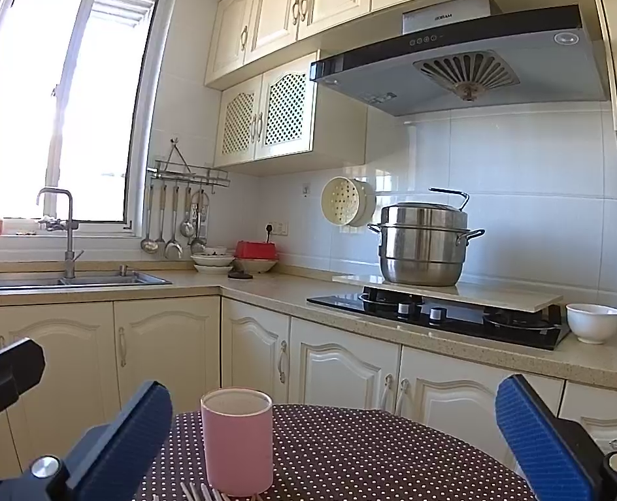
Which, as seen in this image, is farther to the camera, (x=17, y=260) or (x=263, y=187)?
(x=263, y=187)

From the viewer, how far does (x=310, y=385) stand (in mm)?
1165

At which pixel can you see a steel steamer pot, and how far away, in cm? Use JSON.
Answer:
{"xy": [424, 249], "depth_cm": 114.4}

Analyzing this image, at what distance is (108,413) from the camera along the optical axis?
1.20m

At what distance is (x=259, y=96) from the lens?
1827mm

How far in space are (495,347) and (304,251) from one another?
1352 mm

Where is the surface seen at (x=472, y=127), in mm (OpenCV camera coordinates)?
(609, -472, 1382)

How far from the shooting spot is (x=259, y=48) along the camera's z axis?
1649 millimetres

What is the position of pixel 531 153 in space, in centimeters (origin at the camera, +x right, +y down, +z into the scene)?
(76.3, -34.3, 121.3)

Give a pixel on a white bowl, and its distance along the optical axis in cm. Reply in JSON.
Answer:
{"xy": [594, 321], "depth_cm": 74.1}

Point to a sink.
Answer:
(63, 282)

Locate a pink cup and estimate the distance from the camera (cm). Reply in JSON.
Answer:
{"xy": [238, 442], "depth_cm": 38.8}

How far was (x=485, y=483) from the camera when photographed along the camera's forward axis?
0.41 m

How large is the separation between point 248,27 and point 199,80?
415mm

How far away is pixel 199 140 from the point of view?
2020 mm

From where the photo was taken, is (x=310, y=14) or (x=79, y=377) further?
(x=310, y=14)

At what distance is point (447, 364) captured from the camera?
2.762ft

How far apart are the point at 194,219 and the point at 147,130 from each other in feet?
1.70

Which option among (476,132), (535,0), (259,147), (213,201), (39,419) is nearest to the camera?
(535,0)

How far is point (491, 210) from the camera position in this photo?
4.363 ft

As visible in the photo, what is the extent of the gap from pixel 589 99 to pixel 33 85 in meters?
2.27
